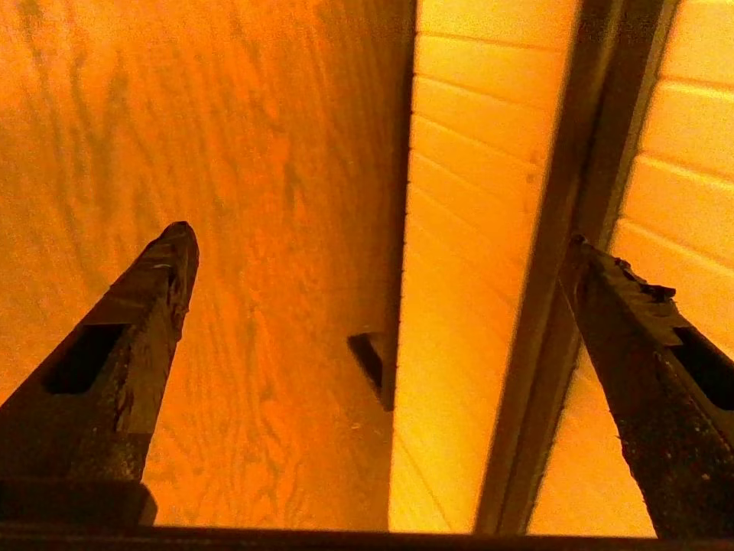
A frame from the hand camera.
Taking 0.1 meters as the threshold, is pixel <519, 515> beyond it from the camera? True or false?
True.
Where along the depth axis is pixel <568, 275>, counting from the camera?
Depth: 12.8 centimeters.
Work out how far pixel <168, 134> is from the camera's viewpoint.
35.0 centimeters, roughly.
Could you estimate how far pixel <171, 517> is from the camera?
It's roughly 52.4 centimeters from the lens.
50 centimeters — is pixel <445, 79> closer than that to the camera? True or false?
True.
